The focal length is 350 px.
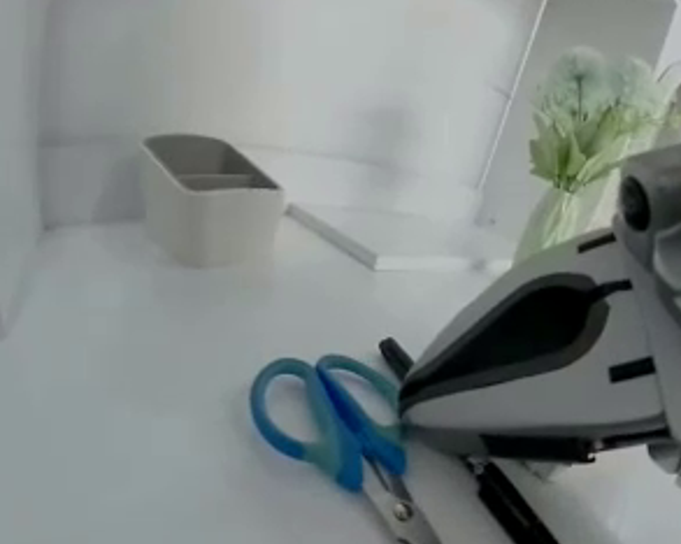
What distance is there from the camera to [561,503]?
0.11 metres

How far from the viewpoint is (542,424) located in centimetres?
8.3

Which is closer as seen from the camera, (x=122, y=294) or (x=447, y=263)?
(x=122, y=294)

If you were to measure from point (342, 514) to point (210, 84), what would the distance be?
0.45 metres

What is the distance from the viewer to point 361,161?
1.779 ft

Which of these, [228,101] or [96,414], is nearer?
[96,414]

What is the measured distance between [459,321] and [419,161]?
1.657 feet

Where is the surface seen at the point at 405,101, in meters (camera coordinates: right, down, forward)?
(0.089, -0.264, 0.538)

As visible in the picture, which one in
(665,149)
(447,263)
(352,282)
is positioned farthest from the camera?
(447,263)

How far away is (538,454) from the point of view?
0.09 m

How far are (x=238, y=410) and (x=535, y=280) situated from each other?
0.14 m

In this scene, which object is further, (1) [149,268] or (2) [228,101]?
(2) [228,101]

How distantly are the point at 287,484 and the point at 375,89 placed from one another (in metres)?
0.52

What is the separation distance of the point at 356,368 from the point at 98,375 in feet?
0.43

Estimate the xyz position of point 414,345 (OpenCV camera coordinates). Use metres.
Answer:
(0.049, 0.048, 0.230)

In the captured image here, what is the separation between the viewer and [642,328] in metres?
0.08

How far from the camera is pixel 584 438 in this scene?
0.08 meters

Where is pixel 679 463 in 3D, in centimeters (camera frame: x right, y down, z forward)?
(13.1, 6.6, 8.1)

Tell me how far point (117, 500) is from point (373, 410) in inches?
4.59

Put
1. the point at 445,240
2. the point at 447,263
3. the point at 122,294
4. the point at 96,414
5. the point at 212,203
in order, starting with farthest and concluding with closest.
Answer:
the point at 445,240
the point at 447,263
the point at 212,203
the point at 122,294
the point at 96,414

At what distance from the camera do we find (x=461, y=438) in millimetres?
111

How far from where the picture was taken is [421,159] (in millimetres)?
600

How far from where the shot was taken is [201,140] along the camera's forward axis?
0.36 metres
